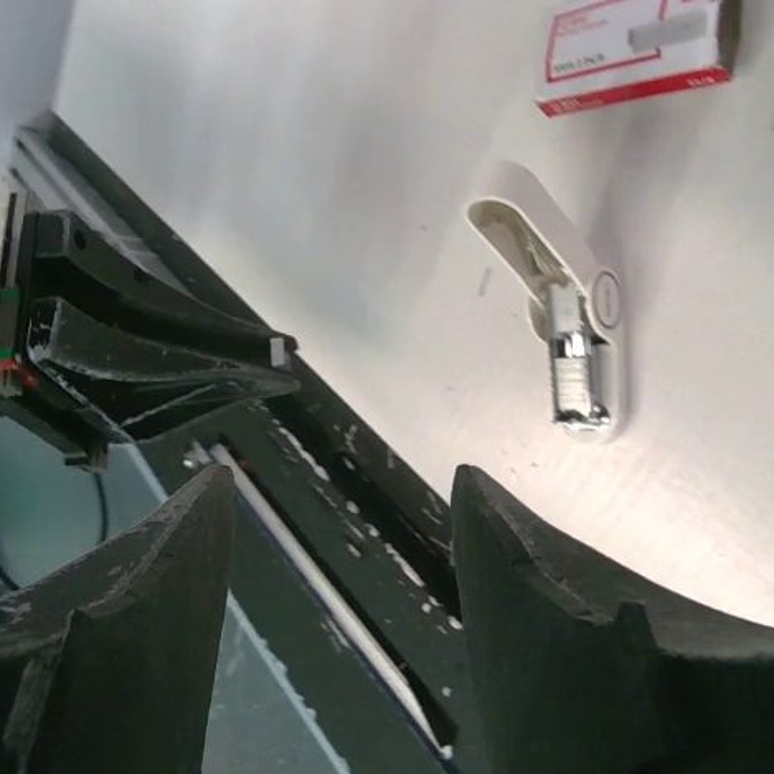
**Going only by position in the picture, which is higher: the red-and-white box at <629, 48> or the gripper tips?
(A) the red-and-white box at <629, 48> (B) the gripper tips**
A

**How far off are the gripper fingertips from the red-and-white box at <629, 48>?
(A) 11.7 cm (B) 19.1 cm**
B

